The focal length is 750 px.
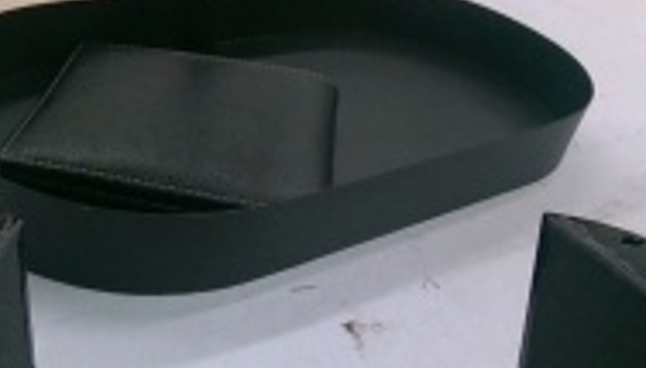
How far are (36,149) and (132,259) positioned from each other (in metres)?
0.07

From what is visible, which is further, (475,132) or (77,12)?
(475,132)

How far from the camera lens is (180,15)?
349mm

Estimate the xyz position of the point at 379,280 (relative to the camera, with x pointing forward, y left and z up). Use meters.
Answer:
(0.253, -0.018, -0.032)

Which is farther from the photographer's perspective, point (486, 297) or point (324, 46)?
point (324, 46)

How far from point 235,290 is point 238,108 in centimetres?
8.8

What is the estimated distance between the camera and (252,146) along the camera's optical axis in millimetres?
274

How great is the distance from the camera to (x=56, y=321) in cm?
20.3

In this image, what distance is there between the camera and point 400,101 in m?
0.37

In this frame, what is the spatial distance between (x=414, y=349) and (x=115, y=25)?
0.646ft

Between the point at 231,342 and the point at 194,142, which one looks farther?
the point at 194,142

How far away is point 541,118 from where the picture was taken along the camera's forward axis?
0.38 meters

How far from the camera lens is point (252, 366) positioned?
20.7 cm

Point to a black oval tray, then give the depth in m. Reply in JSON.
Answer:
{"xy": [259, 245], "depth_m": 0.229}

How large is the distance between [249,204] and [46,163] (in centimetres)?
7.0

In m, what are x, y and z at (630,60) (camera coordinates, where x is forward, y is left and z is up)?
(0.494, -0.184, 0.074)

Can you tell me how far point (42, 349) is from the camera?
0.19 meters

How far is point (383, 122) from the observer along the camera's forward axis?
0.35m
